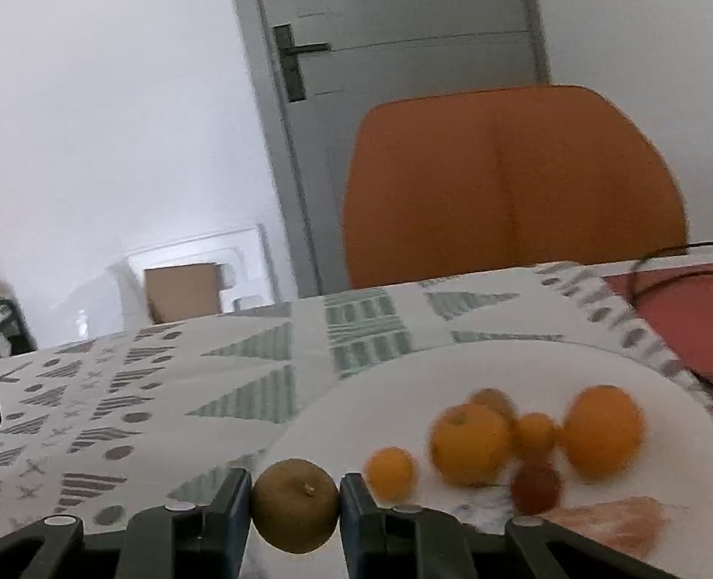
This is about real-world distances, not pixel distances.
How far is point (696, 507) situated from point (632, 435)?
0.047 m

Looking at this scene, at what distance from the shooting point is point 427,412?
0.907ft

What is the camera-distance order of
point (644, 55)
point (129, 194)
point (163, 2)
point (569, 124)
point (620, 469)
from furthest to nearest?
point (129, 194), point (163, 2), point (644, 55), point (569, 124), point (620, 469)

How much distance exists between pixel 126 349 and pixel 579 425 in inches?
15.15

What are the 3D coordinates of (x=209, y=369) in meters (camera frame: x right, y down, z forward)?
(-0.108, 0.058, 0.398)

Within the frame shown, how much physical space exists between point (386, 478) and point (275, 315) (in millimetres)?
262

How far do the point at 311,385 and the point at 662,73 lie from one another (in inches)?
41.16

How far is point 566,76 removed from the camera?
1431 millimetres

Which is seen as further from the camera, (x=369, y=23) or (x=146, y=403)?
(x=369, y=23)

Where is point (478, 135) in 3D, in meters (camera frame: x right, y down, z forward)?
(0.167, -0.209, 0.724)

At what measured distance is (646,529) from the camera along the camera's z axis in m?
0.178

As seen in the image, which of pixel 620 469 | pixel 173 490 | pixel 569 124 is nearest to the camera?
pixel 620 469

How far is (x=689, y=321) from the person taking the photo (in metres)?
0.370

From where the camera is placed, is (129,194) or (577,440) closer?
(577,440)

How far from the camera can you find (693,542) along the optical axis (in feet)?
0.517

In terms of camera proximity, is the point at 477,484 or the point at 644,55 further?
the point at 644,55

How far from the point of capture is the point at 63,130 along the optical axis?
1518 millimetres

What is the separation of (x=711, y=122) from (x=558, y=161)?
43.8 centimetres

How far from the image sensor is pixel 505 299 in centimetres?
43.2

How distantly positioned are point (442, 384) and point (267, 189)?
1.428m

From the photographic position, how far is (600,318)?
1.186 feet

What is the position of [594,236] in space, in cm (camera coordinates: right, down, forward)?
(32.0, -7.7, 70.1)

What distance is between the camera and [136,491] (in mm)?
271
